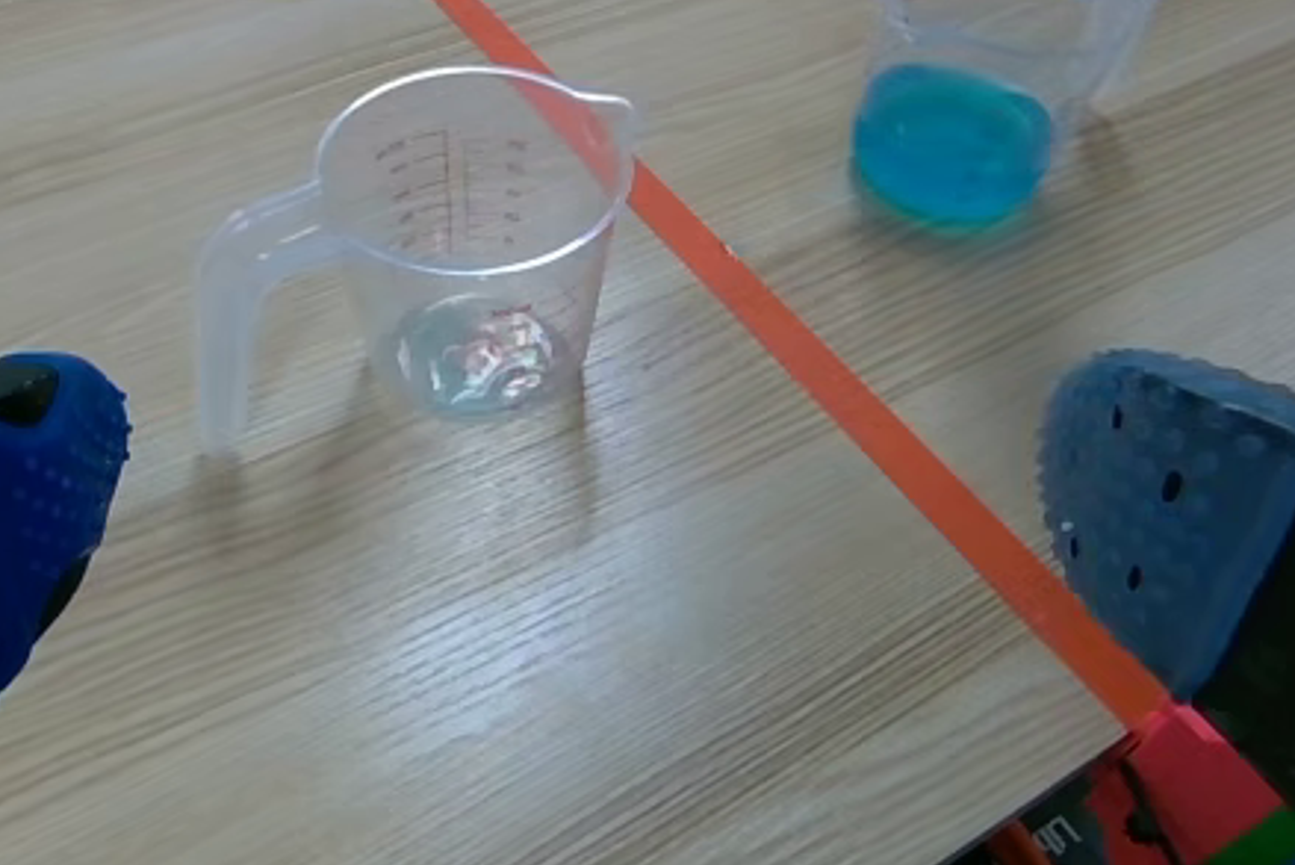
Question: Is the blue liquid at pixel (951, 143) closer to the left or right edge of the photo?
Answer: right

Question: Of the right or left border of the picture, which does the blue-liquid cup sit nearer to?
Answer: right

